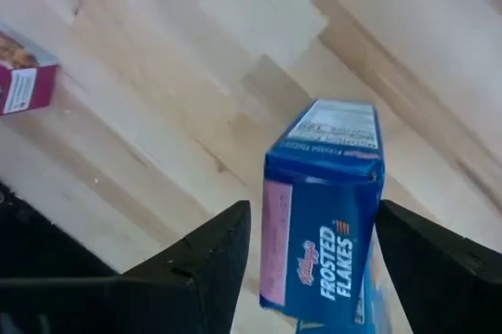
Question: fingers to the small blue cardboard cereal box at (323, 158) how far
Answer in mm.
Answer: About 24 millimeters

